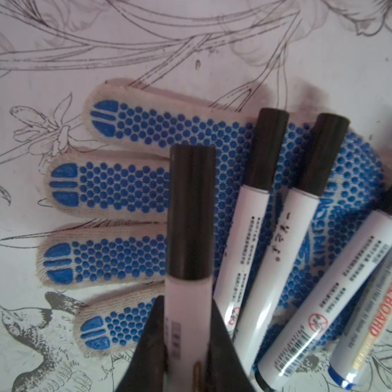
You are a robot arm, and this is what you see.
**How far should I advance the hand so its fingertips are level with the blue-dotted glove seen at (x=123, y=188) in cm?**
3.9 centimeters

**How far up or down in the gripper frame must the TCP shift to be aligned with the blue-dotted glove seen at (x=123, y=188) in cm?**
3.1 centimeters up

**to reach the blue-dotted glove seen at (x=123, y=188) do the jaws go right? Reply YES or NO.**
NO

